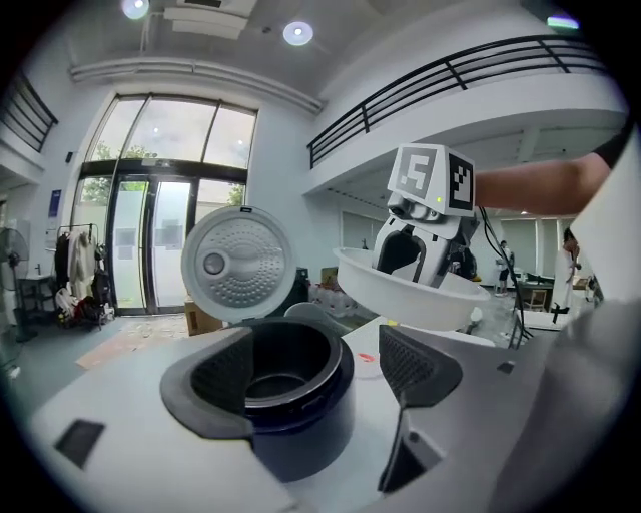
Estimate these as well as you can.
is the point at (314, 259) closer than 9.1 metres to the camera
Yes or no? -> Yes
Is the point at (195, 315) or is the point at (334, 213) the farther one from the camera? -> point at (334, 213)
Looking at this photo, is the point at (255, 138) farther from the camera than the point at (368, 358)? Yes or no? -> Yes
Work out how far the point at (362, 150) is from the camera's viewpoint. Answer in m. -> 2.31
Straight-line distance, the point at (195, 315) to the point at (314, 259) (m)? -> 3.07
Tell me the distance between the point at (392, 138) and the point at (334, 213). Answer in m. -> 2.95
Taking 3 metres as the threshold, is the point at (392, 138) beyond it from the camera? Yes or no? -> No
